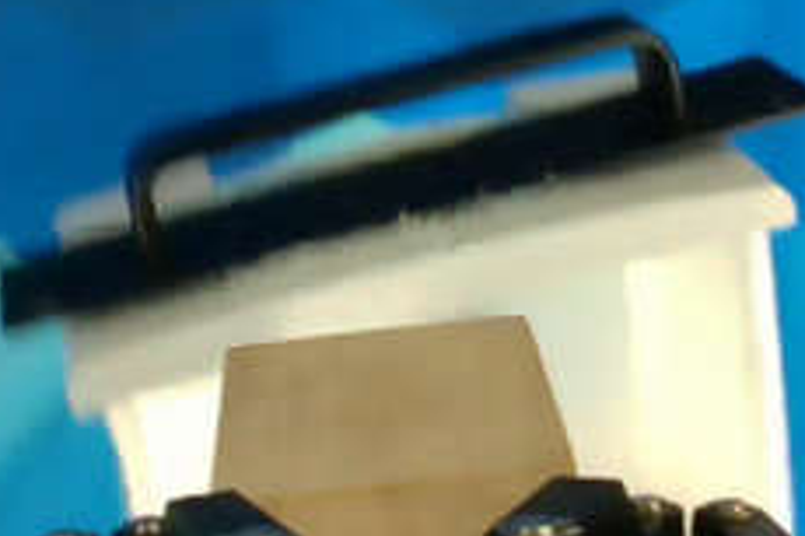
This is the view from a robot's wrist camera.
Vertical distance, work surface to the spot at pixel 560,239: 18.4 centimetres
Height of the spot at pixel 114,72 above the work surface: 0.0 centimetres
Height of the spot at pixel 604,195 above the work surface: 17.3 centimetres
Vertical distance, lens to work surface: 48.6 centimetres
